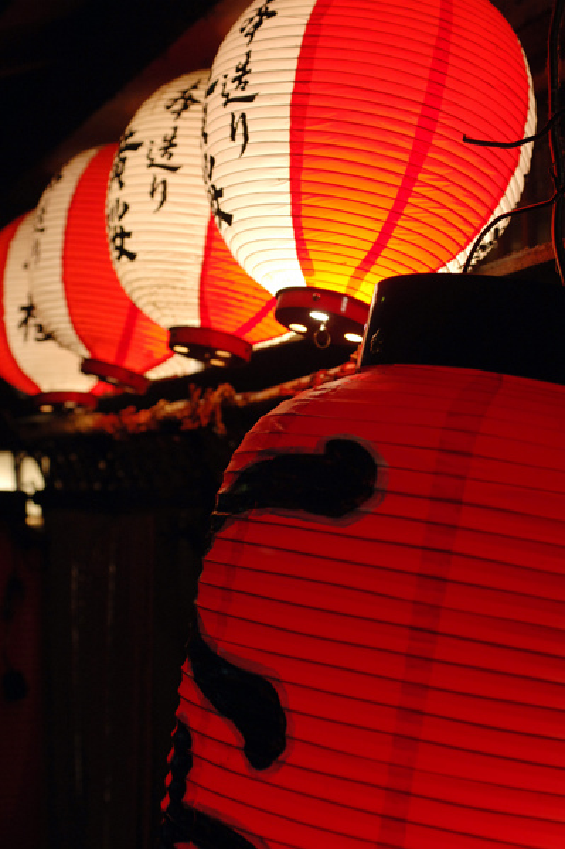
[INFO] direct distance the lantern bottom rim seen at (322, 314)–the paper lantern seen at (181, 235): 253 mm
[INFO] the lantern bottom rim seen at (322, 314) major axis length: 86 mm
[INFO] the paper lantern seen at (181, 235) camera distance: 1164 mm
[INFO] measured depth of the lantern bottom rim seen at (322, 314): 990 mm
